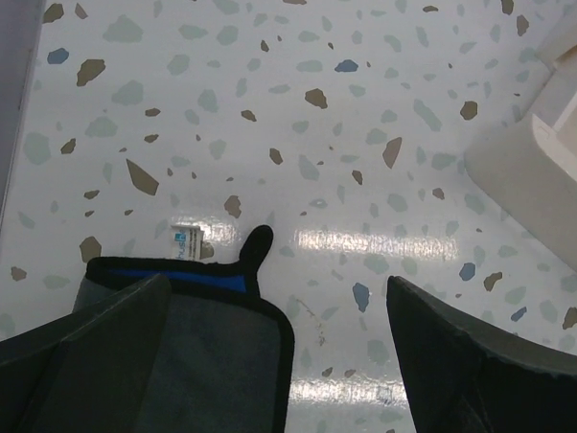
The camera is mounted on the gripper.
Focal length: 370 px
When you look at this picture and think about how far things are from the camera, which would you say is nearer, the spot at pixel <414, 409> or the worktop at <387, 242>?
spot at pixel <414, 409>
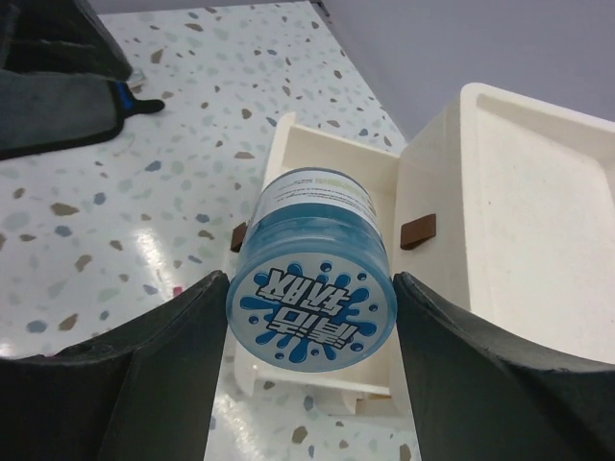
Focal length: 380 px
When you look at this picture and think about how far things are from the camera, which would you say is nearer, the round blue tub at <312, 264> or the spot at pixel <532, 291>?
round blue tub at <312, 264>
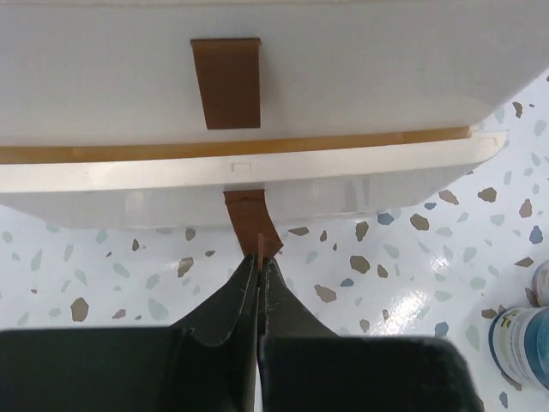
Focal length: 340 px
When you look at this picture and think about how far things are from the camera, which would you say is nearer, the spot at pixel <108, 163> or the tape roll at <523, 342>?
spot at pixel <108, 163>
